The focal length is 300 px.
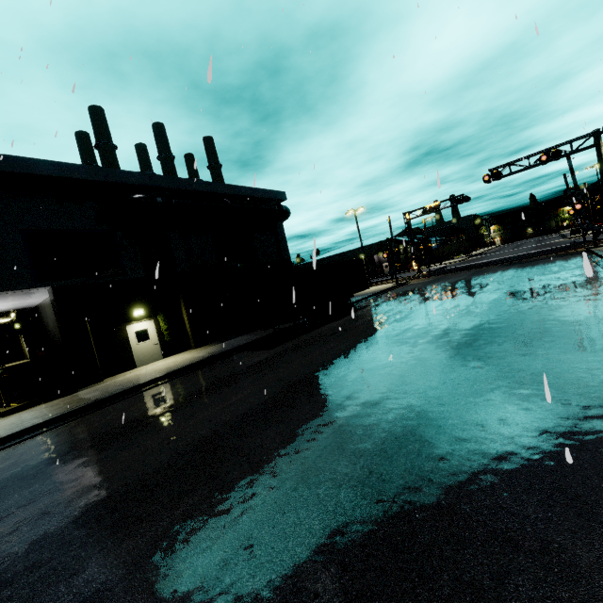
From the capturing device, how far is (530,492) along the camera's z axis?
3236 mm

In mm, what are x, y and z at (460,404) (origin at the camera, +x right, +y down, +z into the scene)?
(2826, 1837, 5367)

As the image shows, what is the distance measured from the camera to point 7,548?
4309 mm

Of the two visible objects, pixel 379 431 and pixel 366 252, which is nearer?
pixel 379 431

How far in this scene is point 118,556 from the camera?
3.69 meters

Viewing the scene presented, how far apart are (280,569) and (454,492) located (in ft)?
6.84

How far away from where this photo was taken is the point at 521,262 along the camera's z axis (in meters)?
28.1

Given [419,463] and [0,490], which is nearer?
[419,463]

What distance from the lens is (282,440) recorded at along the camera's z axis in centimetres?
557

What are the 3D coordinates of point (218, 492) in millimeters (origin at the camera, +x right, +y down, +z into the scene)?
(-1239, 2835, 4480)

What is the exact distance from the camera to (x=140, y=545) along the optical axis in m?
3.77

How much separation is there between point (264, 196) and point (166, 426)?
20.4 m

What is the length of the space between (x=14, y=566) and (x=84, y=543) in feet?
2.76

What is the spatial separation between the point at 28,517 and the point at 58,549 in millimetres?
1567

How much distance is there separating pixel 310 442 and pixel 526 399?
3694 millimetres

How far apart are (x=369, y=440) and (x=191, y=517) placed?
9.20ft

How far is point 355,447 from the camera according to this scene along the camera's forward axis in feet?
15.8

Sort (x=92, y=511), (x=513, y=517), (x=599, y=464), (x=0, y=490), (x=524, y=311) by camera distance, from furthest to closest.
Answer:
1. (x=524, y=311)
2. (x=0, y=490)
3. (x=92, y=511)
4. (x=599, y=464)
5. (x=513, y=517)

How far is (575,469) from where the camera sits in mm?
3395

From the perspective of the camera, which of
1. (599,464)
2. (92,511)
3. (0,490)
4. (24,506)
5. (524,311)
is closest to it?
(599,464)

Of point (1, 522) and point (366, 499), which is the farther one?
point (1, 522)

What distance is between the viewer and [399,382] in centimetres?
695

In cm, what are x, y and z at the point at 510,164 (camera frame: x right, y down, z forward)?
(1883, -1237, 2720)
